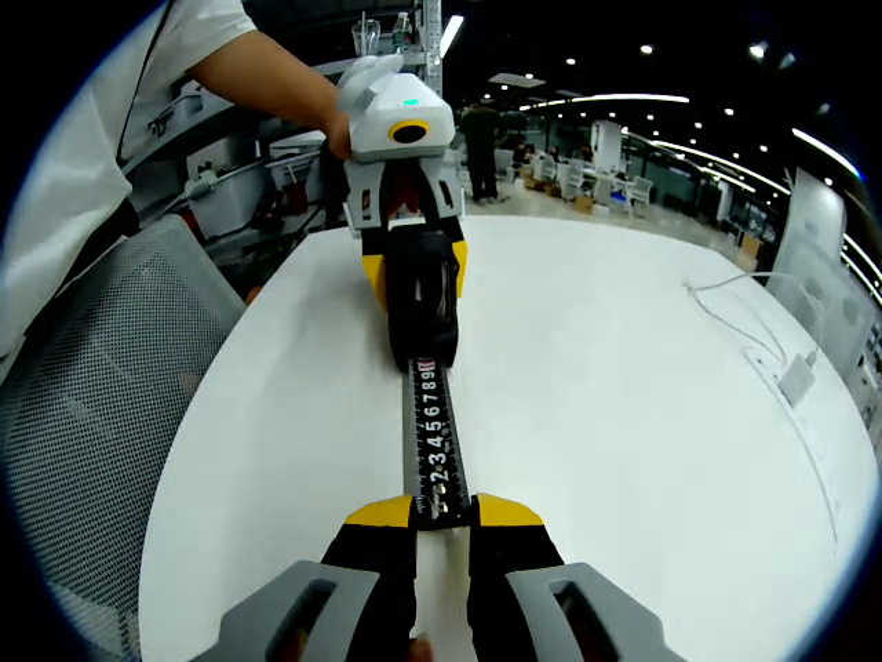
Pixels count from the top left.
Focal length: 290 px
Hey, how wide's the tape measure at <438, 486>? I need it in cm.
2.2 centimeters
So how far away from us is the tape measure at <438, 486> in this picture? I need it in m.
0.120 meters
